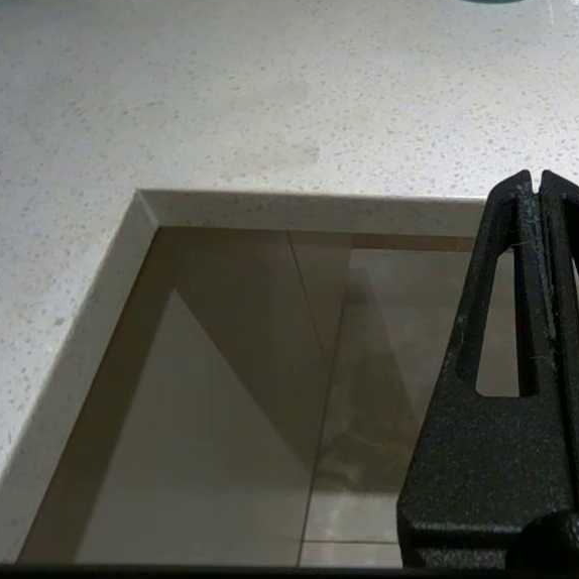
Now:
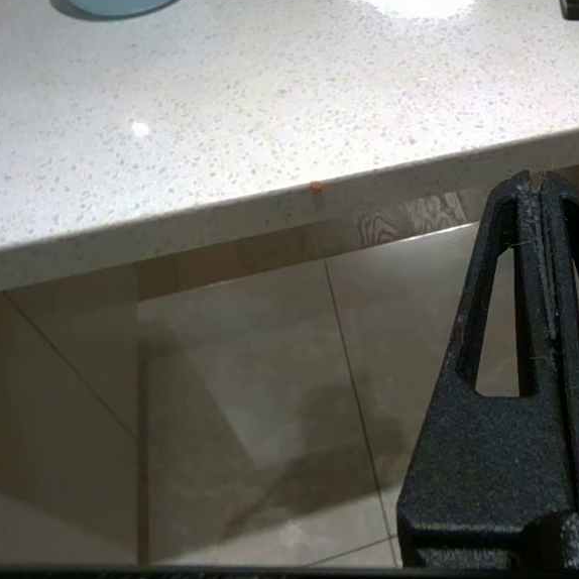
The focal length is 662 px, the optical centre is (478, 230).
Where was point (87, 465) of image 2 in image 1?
[297, 388]
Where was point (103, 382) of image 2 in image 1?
[319, 316]
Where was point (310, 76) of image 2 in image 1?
out of view
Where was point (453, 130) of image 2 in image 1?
out of view
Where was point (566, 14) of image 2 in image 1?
out of view
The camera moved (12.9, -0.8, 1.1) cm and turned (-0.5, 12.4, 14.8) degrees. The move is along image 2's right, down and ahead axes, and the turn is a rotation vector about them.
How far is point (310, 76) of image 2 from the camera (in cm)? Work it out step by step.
In image 1: out of view, so can't triangulate
Depth by eye ≈ 49.6 cm
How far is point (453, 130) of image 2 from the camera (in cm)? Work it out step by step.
In image 1: out of view, so can't triangulate
Depth by eye ≈ 46.1 cm
